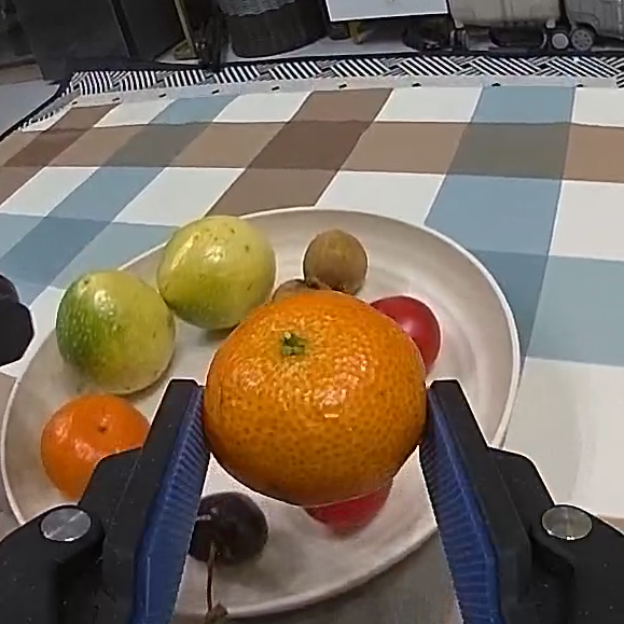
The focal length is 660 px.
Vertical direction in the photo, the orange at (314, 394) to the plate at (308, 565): down.
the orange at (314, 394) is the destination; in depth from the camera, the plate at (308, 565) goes closer
